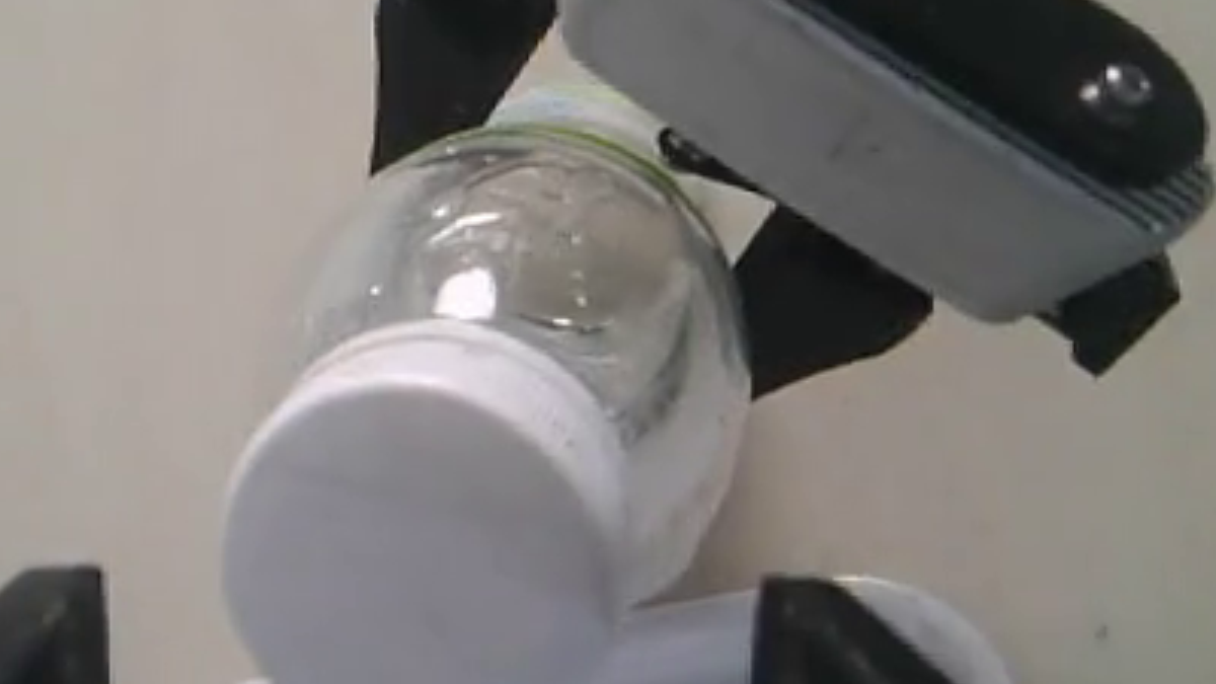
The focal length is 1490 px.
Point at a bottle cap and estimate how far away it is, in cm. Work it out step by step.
Position in the image: (427, 503)
Endpoints: (226, 538), (624, 538)
Span in the image = 624 - 226 = 398 px
True span ≈ 3.9 cm
Depth = focal length · true span / span in the image = 1490 · 3.9 / 398 = 14.6 cm
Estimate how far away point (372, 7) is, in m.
0.408
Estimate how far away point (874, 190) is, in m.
0.174
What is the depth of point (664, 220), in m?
0.203
